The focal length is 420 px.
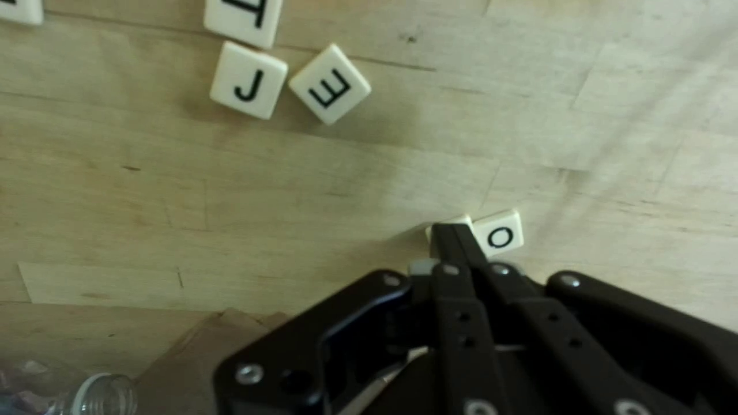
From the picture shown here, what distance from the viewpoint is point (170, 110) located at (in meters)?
0.133

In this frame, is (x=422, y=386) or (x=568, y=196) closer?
(x=422, y=386)

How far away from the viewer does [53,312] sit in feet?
0.593

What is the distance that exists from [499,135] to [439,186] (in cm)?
2.8

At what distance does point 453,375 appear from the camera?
0.076 meters

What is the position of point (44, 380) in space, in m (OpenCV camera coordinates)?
(-0.156, 0.082, 0.201)

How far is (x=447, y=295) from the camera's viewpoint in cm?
10.8

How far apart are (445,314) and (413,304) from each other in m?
0.025

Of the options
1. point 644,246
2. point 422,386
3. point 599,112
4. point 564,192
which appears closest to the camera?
point 422,386

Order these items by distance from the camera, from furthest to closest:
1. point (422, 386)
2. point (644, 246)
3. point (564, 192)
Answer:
1. point (644, 246)
2. point (564, 192)
3. point (422, 386)

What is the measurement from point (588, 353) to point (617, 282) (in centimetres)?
14.4

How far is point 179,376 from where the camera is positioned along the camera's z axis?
0.197 metres

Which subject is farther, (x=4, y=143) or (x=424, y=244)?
(x=424, y=244)

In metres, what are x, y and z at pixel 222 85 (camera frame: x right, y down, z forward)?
(-0.044, -0.037, 0.125)

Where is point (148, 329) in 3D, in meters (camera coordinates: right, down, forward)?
(-0.102, 0.055, 0.193)

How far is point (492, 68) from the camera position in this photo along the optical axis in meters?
0.135

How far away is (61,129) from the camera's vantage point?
0.133 meters

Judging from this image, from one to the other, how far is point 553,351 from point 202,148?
4.71 inches

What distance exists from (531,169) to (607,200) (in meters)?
0.041

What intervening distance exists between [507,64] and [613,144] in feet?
0.186

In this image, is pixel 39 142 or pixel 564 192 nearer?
pixel 39 142

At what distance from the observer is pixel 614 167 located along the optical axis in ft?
0.538

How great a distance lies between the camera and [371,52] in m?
0.128
